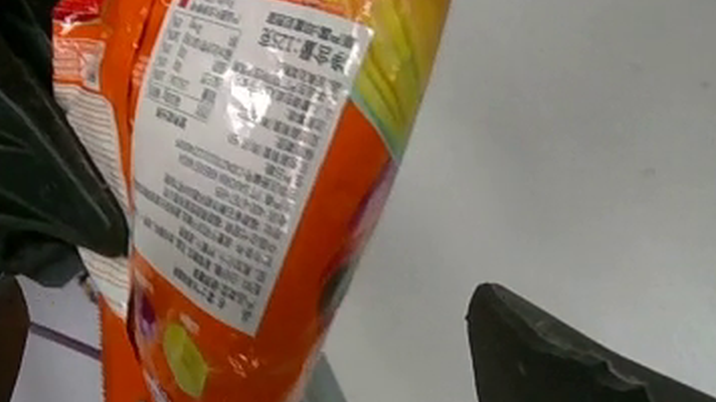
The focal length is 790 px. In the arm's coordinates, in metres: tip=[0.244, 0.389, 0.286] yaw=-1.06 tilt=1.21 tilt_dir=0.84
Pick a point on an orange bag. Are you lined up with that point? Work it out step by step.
Orange bag: at (246, 53)
Spot straight below the gripper: (248, 298)
Offset right in the image: about 0.004 m
Offset up in the image: about 0.046 m
Image right, in the arm's axes = (cos(yaw), sin(yaw)) = (cos(-1.06), sin(-1.06)) = (0.489, -0.872)
Image up, in the arm's axes = (-sin(yaw), cos(yaw)) = (0.872, 0.489)
Move = offset right * image right + offset up * image up = 0.004 * (0.489, -0.872) + 0.046 * (0.872, 0.489) = (0.042, 0.019) m
New position = tip + move = (0.244, 0.389) + (0.042, 0.019) = (0.286, 0.408) m
Length of the move = sqrt(0.042^2 + 0.019^2) = 0.046 m
Lined up (within 0.02 m)? 0.046 >= 0.02, so no
